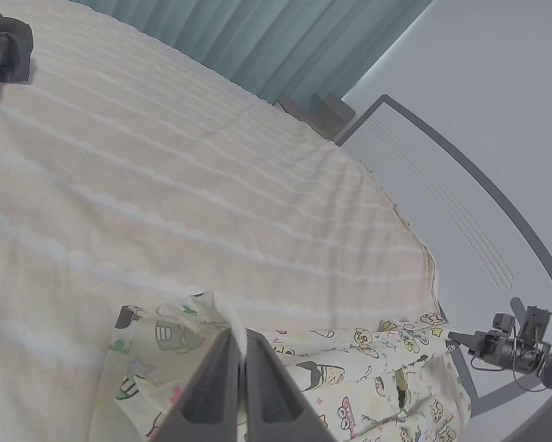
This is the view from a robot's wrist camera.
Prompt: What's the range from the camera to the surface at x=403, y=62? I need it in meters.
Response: Roughly 1.18 meters

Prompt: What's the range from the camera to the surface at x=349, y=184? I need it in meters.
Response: Roughly 0.73 meters

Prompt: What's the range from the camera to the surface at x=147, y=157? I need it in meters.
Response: Roughly 0.30 meters

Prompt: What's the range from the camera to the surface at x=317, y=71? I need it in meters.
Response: Roughly 1.36 meters

